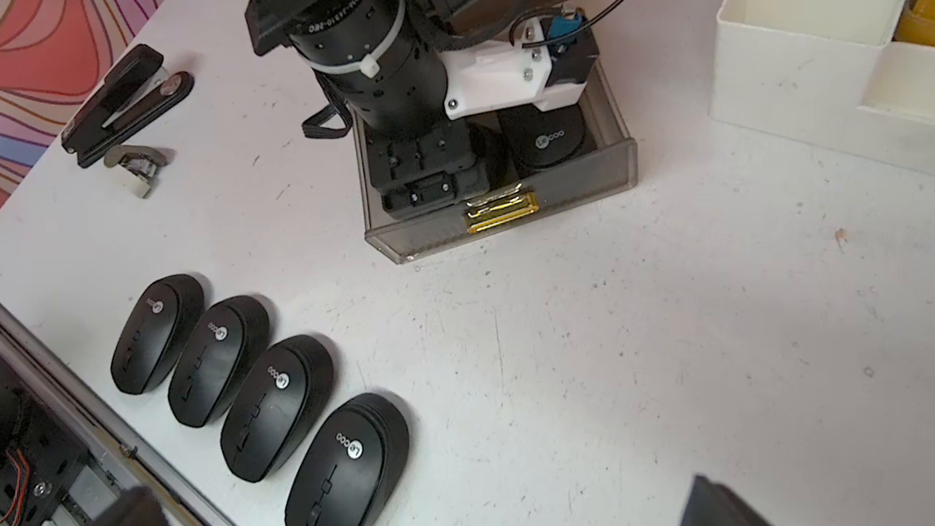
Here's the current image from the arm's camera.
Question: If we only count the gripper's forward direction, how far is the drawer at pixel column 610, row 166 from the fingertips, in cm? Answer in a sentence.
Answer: Along where the gripper points, the separation between its tips and the drawer at pixel column 610, row 166 is 29.0 cm.

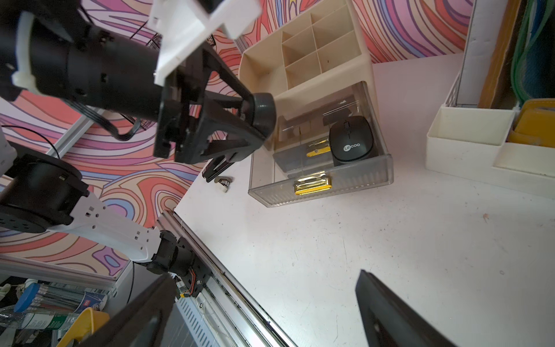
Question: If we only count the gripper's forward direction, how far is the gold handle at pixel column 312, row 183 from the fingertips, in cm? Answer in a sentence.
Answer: Along where the gripper points, the separation between its tips and the gold handle at pixel column 312, row 183 is 17.1 cm.

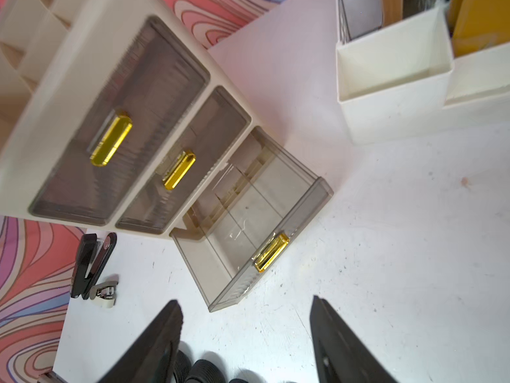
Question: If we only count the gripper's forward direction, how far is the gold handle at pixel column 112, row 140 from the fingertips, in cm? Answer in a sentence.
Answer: Along where the gripper points, the separation between its tips and the gold handle at pixel column 112, row 140 is 12.7 cm.

